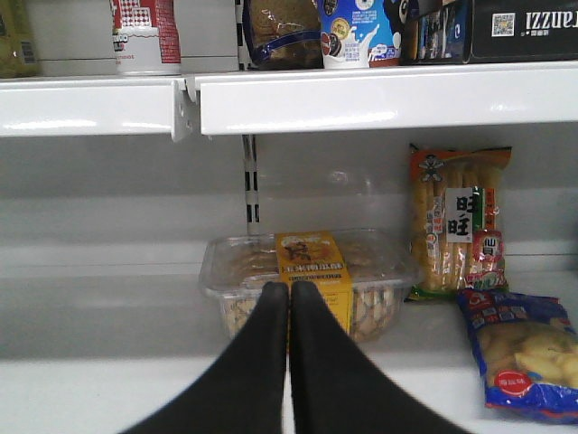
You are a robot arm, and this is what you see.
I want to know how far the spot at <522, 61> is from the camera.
Roughly 0.27 m
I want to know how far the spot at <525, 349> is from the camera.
Roughly 0.43 m
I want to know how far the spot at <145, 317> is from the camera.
Roughly 0.58 m
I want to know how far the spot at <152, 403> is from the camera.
Roughly 0.43 m
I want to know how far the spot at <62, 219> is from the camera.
Roughly 0.67 m
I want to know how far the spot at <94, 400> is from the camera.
Roughly 0.43 m
